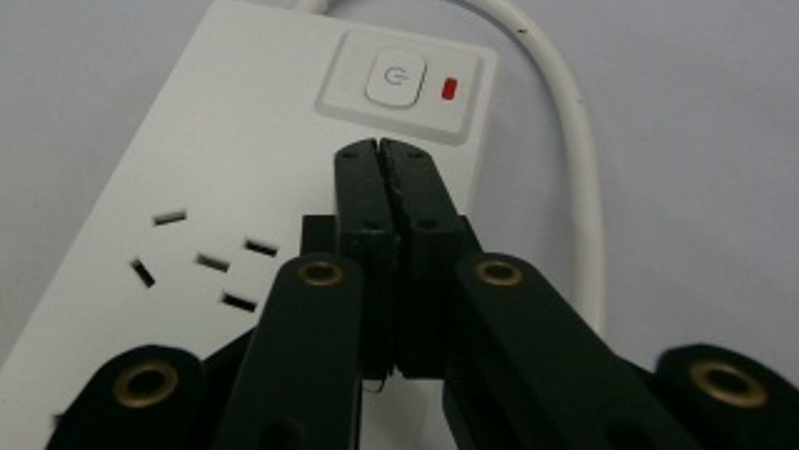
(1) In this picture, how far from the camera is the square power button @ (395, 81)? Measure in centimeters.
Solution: 13.8 centimeters
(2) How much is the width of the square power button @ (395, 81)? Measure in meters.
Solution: 0.013 meters
